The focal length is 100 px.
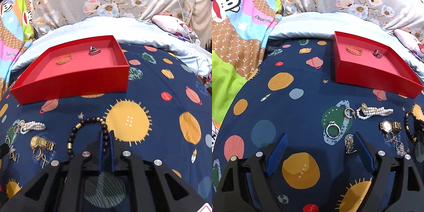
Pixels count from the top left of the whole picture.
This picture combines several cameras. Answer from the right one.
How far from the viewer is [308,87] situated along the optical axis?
17.6 centimetres

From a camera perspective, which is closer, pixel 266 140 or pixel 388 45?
pixel 266 140

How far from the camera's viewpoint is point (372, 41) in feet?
0.93

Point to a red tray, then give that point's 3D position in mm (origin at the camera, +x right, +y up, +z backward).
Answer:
[376,76], at (109, 54, -157)

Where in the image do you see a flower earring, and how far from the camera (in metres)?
(349, 143), 0.124 metres

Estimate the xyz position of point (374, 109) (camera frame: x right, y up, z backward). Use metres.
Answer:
(0.090, -0.006, -0.144)

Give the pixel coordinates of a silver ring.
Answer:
(333, 129)

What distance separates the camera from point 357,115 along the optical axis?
0.486 ft

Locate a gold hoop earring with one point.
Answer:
[348, 112]

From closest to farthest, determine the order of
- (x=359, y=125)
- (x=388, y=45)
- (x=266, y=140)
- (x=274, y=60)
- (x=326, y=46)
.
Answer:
(x=266, y=140) → (x=359, y=125) → (x=274, y=60) → (x=326, y=46) → (x=388, y=45)

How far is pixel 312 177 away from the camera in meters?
0.10

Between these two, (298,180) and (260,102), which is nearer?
(298,180)

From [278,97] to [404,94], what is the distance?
0.28 meters

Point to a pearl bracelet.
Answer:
[375, 111]

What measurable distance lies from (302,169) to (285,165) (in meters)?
0.02

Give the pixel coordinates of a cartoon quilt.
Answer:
[221,65]

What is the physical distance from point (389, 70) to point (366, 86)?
0.16m

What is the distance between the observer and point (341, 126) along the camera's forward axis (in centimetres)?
13.9

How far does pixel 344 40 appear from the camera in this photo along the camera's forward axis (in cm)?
30.3

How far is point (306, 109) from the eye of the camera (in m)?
0.15

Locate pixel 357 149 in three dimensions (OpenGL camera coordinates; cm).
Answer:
(4.3, -4.8, -9.8)

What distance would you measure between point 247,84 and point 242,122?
0.09 meters

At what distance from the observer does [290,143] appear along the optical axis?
120 millimetres
